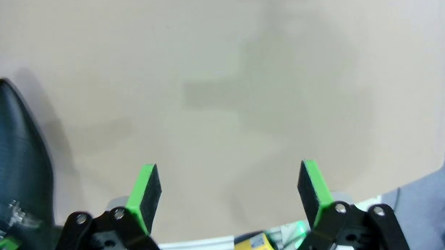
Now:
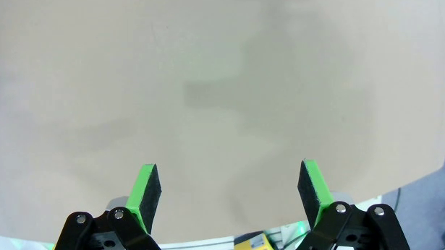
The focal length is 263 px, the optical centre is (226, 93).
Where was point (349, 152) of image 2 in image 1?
[349, 153]
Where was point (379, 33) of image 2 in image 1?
[379, 34]
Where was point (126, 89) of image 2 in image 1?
[127, 89]
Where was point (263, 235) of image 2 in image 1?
[263, 234]
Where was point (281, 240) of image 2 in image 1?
[280, 240]
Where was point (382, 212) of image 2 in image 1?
[381, 212]
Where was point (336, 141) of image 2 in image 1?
[336, 142]
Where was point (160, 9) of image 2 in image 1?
[161, 10]
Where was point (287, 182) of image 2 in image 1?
[287, 182]
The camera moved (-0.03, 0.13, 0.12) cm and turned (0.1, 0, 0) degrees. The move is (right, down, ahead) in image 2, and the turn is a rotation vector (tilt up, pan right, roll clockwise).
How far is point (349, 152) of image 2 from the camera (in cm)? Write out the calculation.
Same point in image 1: (349, 153)
Lens distortion: too large to triangulate
Depth ≈ 31.9 cm
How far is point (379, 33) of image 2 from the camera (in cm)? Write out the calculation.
Same point in image 1: (379, 34)
Lens distortion: too large to triangulate
Depth ≈ 27.7 cm
